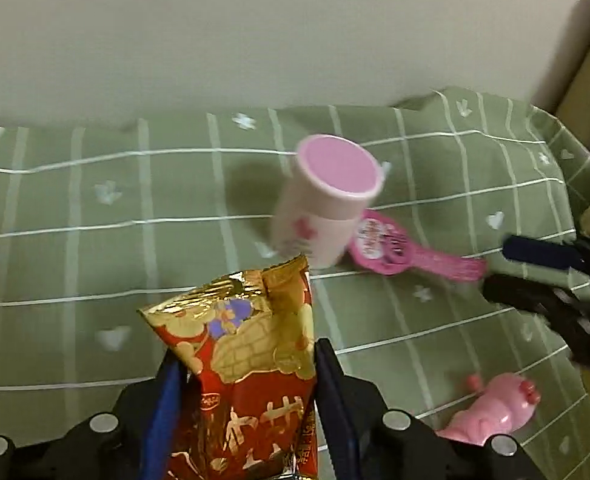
**Question:** How much distance lies between the pink brush at pixel [401, 249] and the pink-lidded white cup at pixel [325, 198], point to point? Report lengths in cm.
**Answer:** 7.9 cm.

**Question:** Let me know the depth of the pink brush at pixel [401, 249]. Report lengths in cm.
**Answer:** 24.3 cm.

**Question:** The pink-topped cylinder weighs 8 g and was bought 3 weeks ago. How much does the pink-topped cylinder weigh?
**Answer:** 8 g

**Question:** How far apart are the pink pig toy at pixel [492, 416] and the green checked cloth at pixel [19, 264] in real space, point to point? Report lengths in cm.
**Answer:** 28.9 cm.

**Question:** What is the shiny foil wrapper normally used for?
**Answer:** It is normally used to package a small item such as a sweet or snack.

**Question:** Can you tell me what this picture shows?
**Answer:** A shiny red and gold wrapper sits between dark gripper fingers over a green checked cloth, with a pink-topped cylinder and other small pink items nearby.

